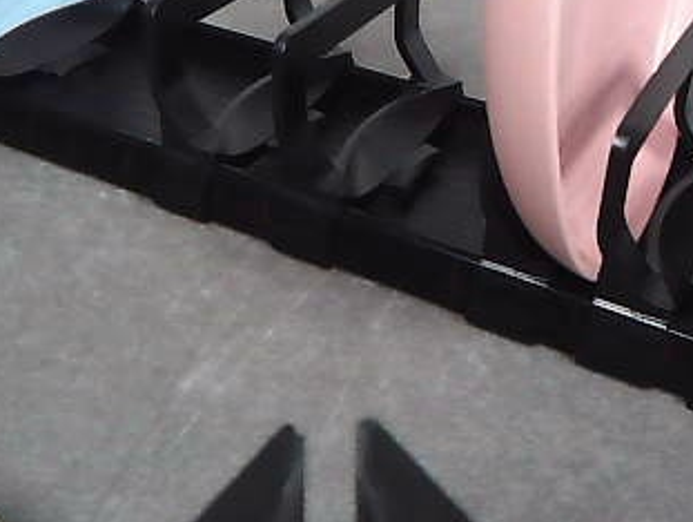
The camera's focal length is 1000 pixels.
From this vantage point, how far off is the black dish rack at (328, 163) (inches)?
13.9 in
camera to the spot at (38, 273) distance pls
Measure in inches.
13.2 in
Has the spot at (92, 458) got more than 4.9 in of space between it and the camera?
Yes
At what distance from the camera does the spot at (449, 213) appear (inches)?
14.8 in
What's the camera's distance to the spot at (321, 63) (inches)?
16.4 in
